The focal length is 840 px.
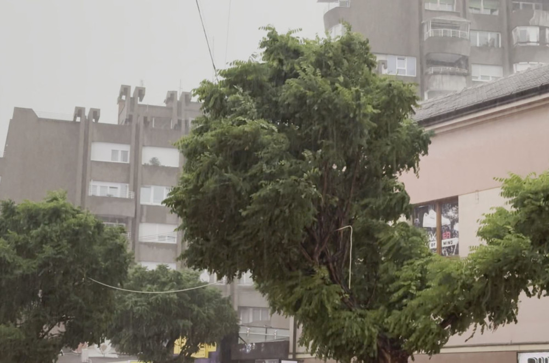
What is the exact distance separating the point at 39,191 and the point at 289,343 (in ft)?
65.3

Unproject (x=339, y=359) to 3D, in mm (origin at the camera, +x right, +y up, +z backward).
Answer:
(1083, -2967, -13992)

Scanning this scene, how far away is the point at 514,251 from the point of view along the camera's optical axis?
11586 millimetres

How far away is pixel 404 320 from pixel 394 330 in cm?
30

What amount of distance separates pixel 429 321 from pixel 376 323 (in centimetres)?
114

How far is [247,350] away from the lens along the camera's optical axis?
116 feet

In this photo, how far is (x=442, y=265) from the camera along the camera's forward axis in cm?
1242

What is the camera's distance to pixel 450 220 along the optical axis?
20625mm

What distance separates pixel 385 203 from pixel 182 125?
3904 cm

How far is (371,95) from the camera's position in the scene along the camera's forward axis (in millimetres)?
13922

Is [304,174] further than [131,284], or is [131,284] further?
[131,284]

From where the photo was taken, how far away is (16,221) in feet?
80.4

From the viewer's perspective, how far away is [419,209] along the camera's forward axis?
21.7m

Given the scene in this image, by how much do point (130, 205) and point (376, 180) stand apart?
34282mm

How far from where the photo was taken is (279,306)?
1420 cm

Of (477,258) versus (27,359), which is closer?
(477,258)

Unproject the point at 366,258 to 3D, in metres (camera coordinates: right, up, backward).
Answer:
(1.61, -1.35, -14.73)

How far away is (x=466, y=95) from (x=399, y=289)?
33.9 ft

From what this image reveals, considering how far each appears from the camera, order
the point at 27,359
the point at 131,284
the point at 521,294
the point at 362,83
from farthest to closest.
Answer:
the point at 131,284, the point at 27,359, the point at 521,294, the point at 362,83

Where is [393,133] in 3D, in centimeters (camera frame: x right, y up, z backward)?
(201, 81, -1416)

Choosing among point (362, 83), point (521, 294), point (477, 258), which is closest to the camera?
point (477, 258)

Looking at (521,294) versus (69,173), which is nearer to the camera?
(521,294)

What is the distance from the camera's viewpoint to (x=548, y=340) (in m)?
17.5
